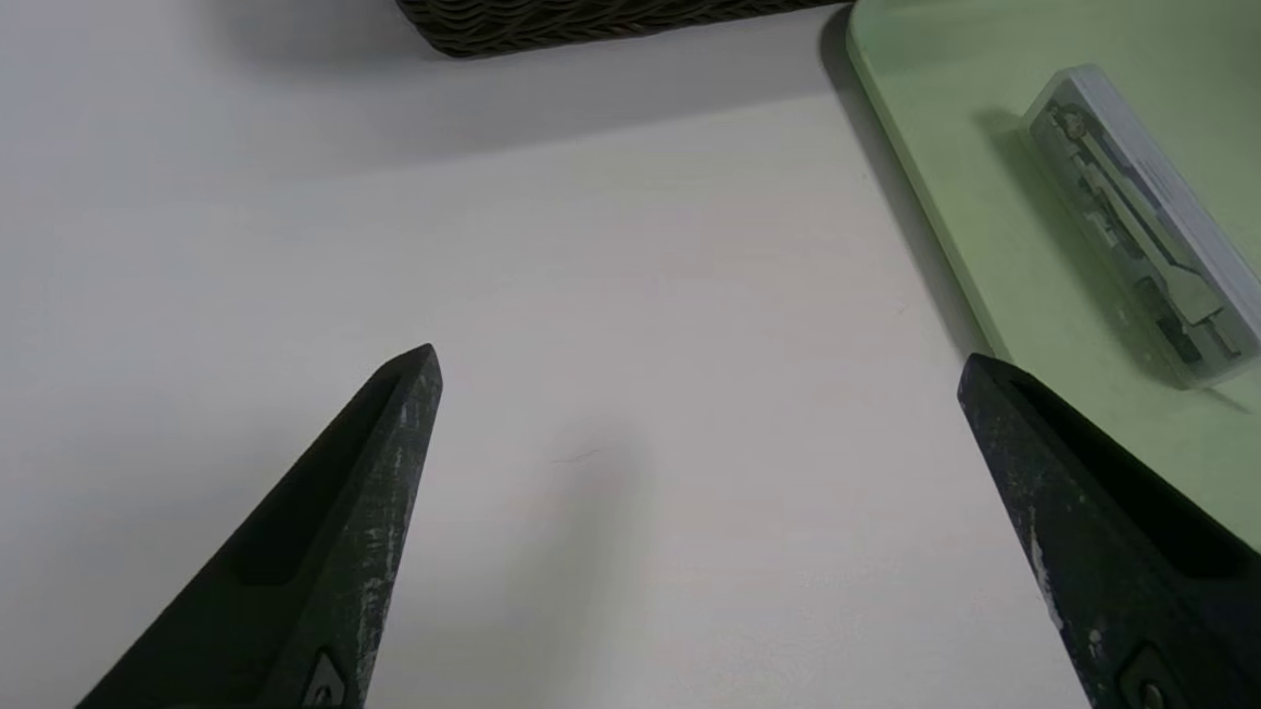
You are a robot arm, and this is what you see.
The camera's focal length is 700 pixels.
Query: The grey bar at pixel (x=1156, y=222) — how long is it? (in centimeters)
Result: 12.3 centimeters
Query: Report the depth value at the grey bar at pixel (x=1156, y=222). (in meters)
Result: 0.239 meters
